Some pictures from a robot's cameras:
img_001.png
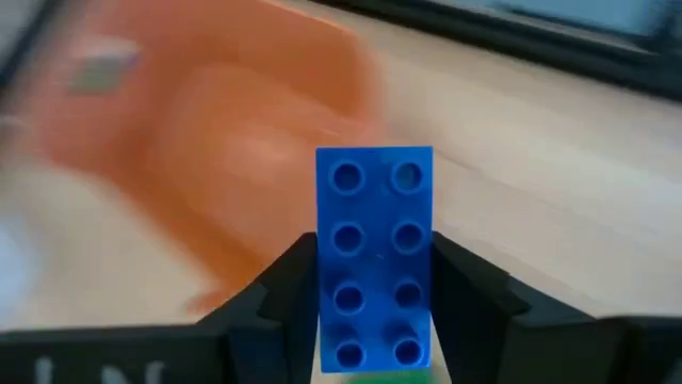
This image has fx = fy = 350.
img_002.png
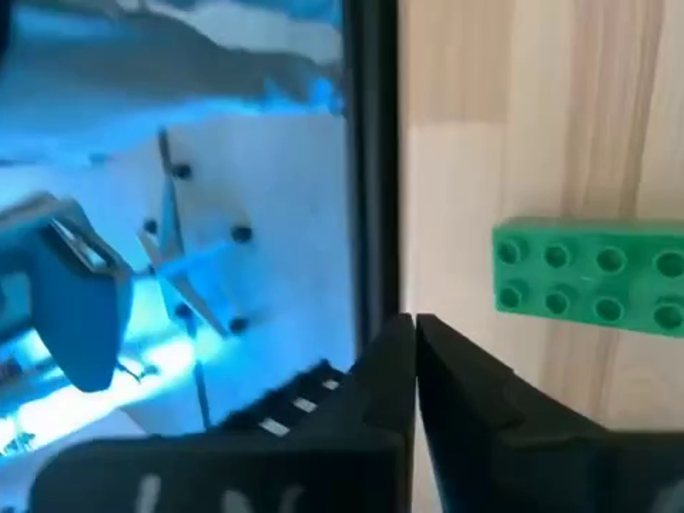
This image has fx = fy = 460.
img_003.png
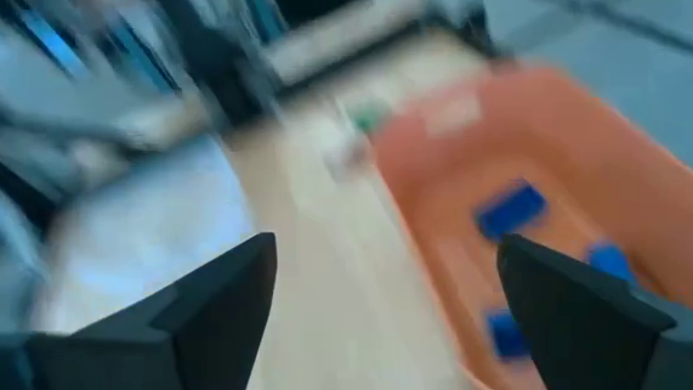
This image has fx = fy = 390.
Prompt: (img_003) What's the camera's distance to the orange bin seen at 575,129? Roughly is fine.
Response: Around 331 mm.

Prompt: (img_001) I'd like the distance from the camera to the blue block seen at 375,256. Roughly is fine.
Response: The blue block seen at 375,256 sits about 90 mm away.

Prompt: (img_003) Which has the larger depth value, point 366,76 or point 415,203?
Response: Point 366,76.

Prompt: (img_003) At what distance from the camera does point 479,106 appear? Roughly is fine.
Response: Roughly 373 mm.

